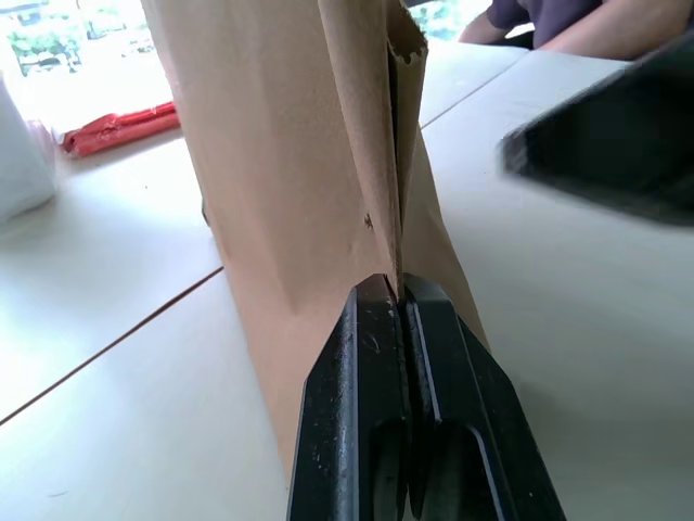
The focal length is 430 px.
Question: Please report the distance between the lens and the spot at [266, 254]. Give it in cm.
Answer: 16.2 cm.

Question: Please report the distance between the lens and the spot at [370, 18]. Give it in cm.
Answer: 6.3 cm.

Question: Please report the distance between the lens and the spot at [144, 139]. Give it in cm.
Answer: 40.8 cm.

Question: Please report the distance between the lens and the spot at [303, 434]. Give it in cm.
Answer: 5.8 cm.

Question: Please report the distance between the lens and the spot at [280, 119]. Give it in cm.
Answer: 12.3 cm.

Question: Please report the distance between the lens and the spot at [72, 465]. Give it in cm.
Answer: 16.6 cm.

